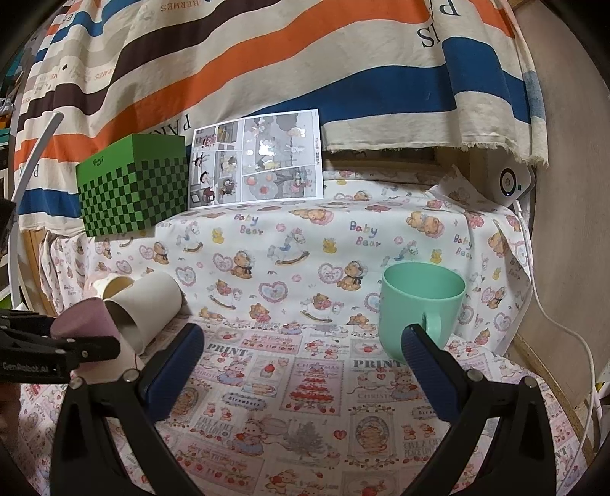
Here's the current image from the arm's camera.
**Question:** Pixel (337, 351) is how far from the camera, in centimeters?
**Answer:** ~24.7 centimeters.

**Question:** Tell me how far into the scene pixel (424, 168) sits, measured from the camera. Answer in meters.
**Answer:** ~0.331 meters.

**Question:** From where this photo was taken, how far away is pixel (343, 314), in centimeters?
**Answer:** ~28.8 centimeters.

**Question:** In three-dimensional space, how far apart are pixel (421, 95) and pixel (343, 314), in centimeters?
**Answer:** ~29.4 centimeters.

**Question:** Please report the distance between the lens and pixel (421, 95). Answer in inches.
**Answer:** ~8.1 inches.

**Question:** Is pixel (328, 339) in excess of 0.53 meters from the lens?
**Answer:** No.

